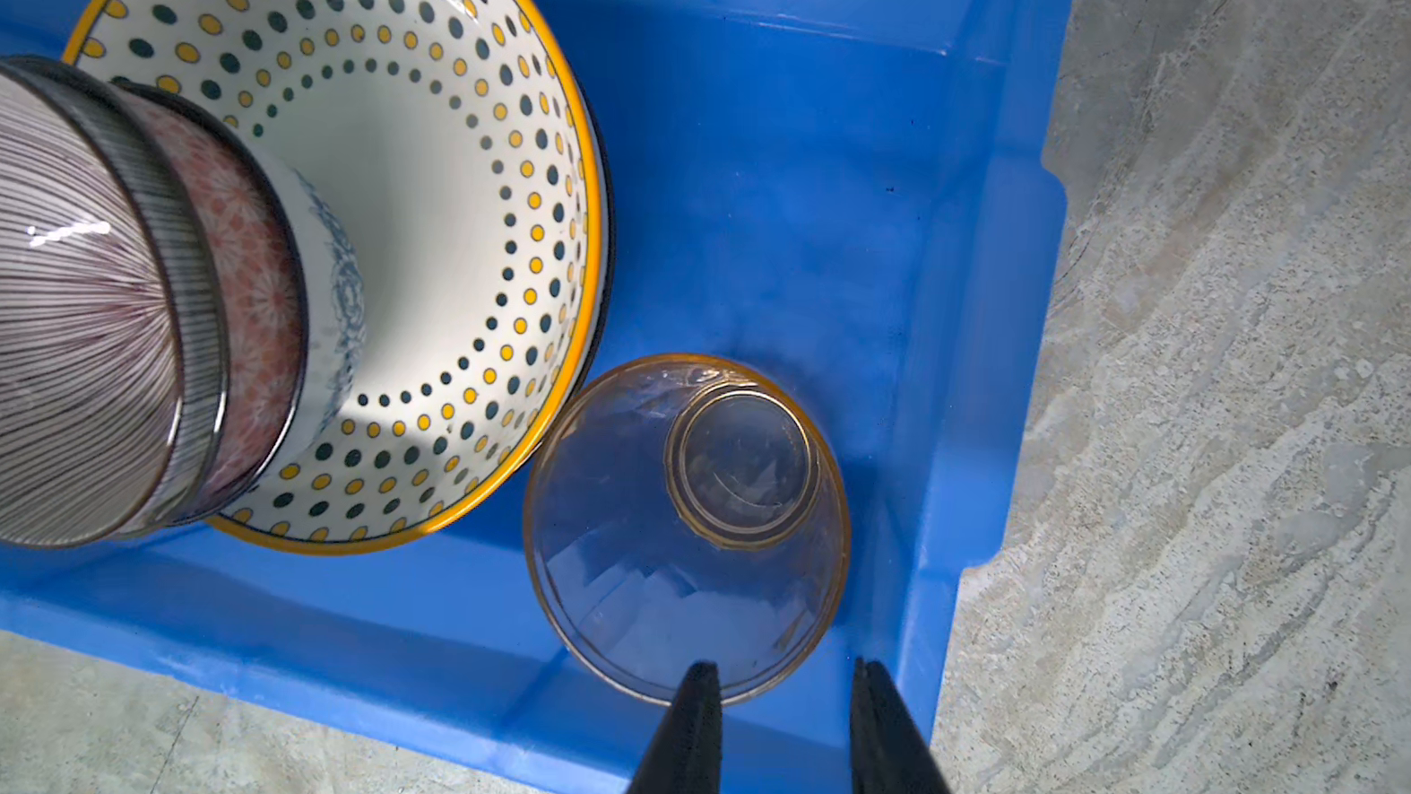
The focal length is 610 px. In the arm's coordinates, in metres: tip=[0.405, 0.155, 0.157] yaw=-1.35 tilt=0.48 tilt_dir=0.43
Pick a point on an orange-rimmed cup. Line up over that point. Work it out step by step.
Orange-rimmed cup: pixel (689, 530)
Where the gripper would land: (799, 574)
Error right in the picture ≈ -0.028 m
Error up in the picture ≈ 0.008 m
Picture right, in the arm's axes = (cos(yaw), sin(yaw)) = (cos(-1.35), sin(-1.35)) = (0.219, -0.976)
Picture up, in the arm's axes = (-sin(yaw), cos(yaw)) = (0.976, 0.219)
Move = error right × picture right + error up × picture up = -0.028 × (0.219, -0.976) + 0.008 × (0.976, 0.219) = (0.002, 0.029) m
Target = tip + move = (0.405, 0.155) + (0.002, 0.029) = (0.407, 0.184) m
Length of the move = √(0.002² + 0.029²) = 0.029 m
Lined up already (within 0.02 m)? 0.029 ≥ 0.02, so no
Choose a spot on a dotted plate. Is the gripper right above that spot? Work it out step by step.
Dotted plate: pixel (419, 100)
Where the gripper would land: (799, 574)
Error right in the picture ≈ -0.140 m
Error up in the picture ≈ 0.136 m
Picture right, in the arm's axes = (cos(yaw), sin(yaw)) = (cos(-1.35), sin(-1.35)) = (0.219, -0.976)
Picture up, in the arm's axes = (-sin(yaw), cos(yaw)) = (0.976, 0.219)
Move = error right × picture right + error up × picture up = -0.140 × (0.219, -0.976) + 0.136 × (0.976, 0.219) = (0.102, 0.166) m
Target = tip + move = (0.405, 0.155) + (0.102, 0.166) = (0.507, 0.321) m
Length of the move = √(0.102² + 0.166²) = 0.195 m
Lined up (within 0.02 m)? 0.195 ≥ 0.02, so no
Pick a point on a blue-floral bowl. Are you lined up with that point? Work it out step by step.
Blue-floral bowl: pixel (335, 315)
Where the gripper would land: (799, 574)
Error right in the picture ≈ -0.136 m
Error up in the picture ≈ 0.061 m
Picture right, in the arm's axes = (cos(yaw), sin(yaw)) = (cos(-1.35), sin(-1.35)) = (0.219, -0.976)
Picture up, in the arm's axes = (-sin(yaw), cos(yaw)) = (0.976, 0.219)
Move = error right × picture right + error up × picture up = -0.136 × (0.219, -0.976) + 0.061 × (0.976, 0.219) = (0.030, 0.146) m
Target = tip + move = (0.405, 0.155) + (0.030, 0.146) = (0.435, 0.301) m
Length of the move = √(0.030² + 0.146²) = 0.149 m
Lined up (within 0.02 m)? 0.149 ≥ 0.02, so no
